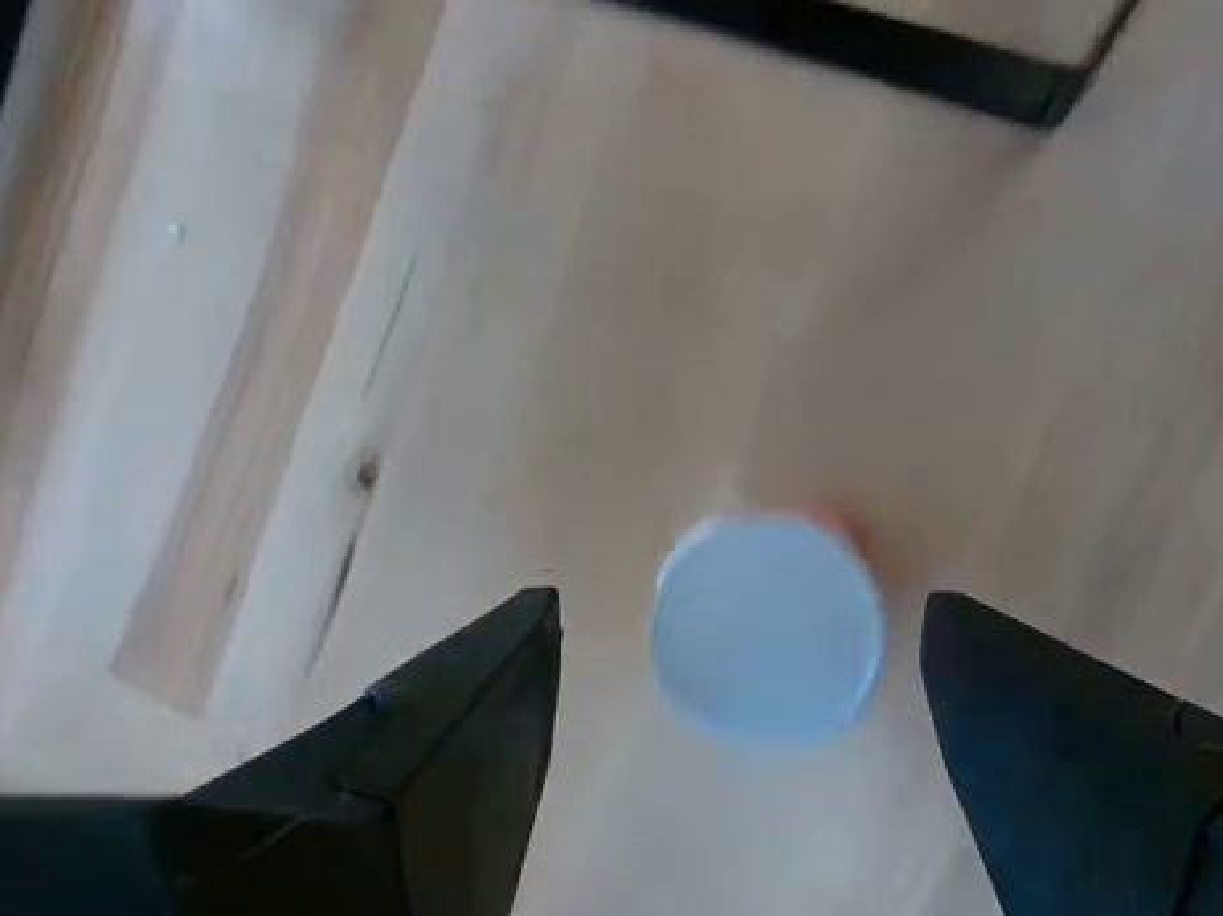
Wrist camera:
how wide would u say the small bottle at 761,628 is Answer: 0.025 m
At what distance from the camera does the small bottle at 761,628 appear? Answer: I'd estimate 0.093 m.
